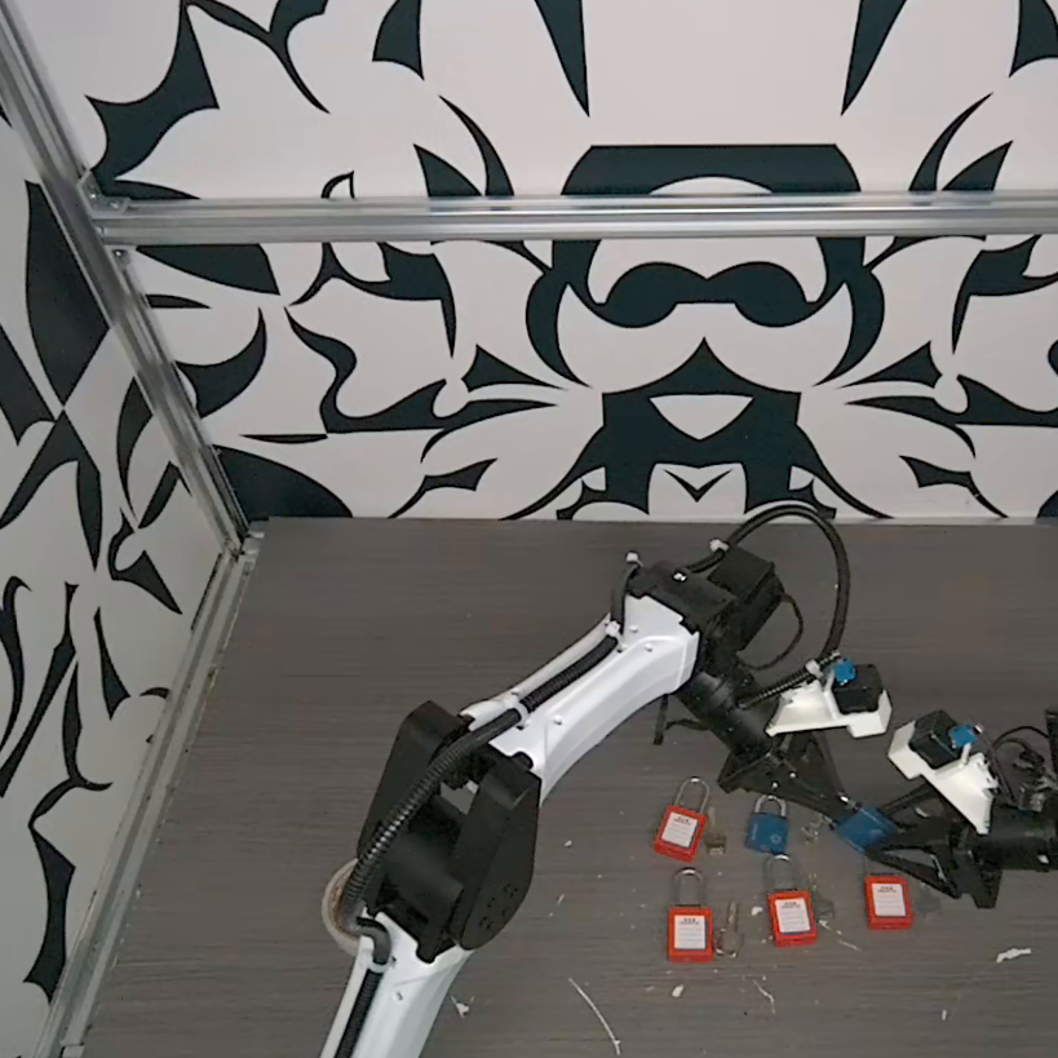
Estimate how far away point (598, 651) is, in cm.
64.0
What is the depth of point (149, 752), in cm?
109.4
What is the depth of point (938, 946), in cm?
91.7
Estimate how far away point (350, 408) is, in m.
1.154
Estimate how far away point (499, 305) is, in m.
1.054
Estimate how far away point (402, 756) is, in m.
0.573
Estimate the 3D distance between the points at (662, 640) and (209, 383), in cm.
74.8
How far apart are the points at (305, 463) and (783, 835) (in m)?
0.746
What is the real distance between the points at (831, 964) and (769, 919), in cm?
6.8
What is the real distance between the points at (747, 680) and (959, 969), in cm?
35.6
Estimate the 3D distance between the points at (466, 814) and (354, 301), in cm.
70.7
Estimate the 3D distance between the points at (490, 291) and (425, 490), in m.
0.301
